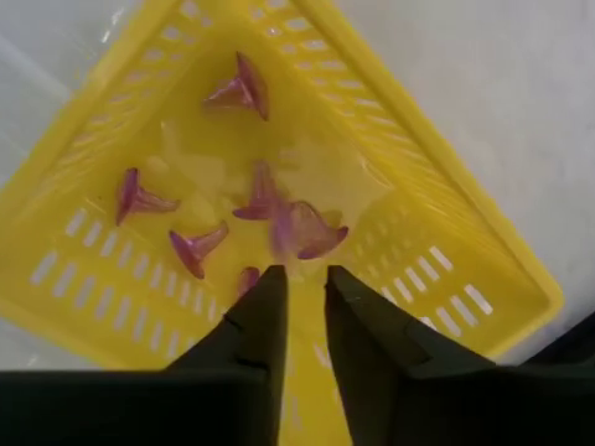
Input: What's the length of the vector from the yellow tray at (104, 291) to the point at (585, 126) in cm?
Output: About 20.5 cm, straight-line.
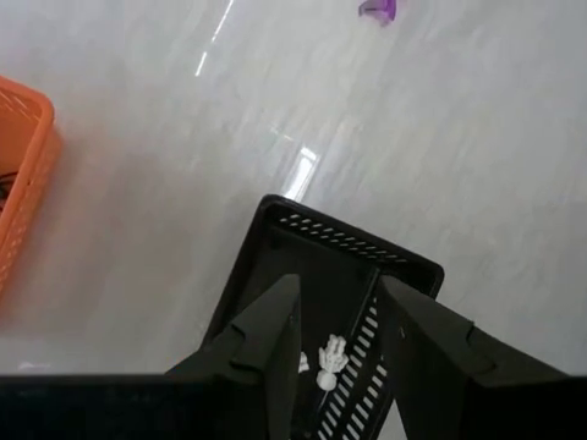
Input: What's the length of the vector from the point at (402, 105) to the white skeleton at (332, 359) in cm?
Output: About 17.4 cm, straight-line.
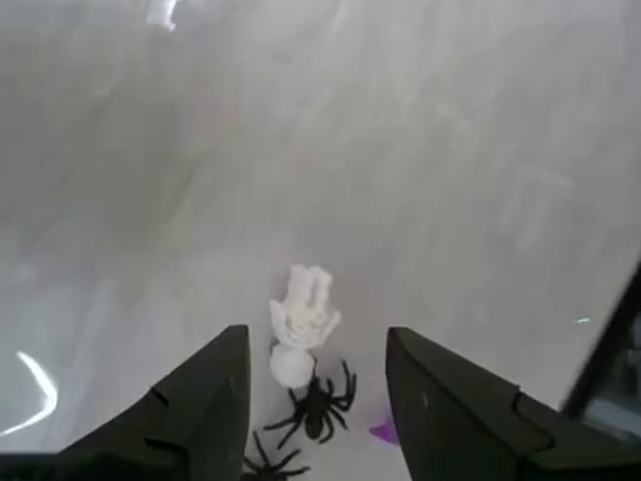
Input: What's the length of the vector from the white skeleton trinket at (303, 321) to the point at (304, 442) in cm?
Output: About 4.9 cm, straight-line.
